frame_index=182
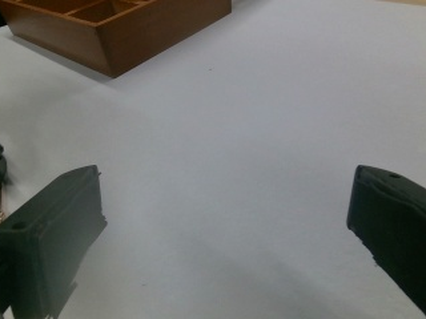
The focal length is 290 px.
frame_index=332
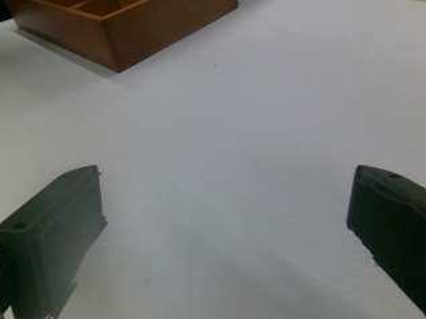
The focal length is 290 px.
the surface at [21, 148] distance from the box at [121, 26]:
5 in
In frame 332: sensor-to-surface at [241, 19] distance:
13 in
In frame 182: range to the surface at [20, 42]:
15 in
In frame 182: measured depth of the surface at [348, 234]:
6 in
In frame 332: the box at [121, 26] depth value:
10 in
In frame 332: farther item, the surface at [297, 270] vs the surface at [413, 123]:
The surface at [413, 123]
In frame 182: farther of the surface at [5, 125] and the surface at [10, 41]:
The surface at [10, 41]
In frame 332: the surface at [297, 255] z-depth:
5 in
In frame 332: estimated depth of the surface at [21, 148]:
8 in
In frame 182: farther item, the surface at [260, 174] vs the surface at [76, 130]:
The surface at [76, 130]
